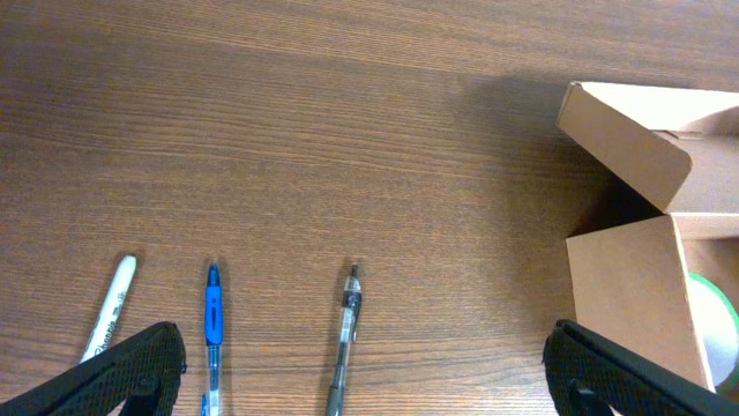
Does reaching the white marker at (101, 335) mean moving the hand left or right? left
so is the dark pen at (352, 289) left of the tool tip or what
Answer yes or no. yes
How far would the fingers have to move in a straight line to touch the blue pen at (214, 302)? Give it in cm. 20.7 cm
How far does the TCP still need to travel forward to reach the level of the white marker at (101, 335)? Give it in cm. 11.6 cm
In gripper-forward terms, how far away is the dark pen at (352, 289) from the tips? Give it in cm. 15.9 cm
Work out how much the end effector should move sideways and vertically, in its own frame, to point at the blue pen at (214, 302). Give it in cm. left: 11.1 cm, then down: 10.5 cm
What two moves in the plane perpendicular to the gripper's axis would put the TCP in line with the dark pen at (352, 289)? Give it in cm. left: 1.3 cm, then down: 10.9 cm
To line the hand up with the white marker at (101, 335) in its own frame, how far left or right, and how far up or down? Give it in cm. left: 18.2 cm, then down: 11.5 cm
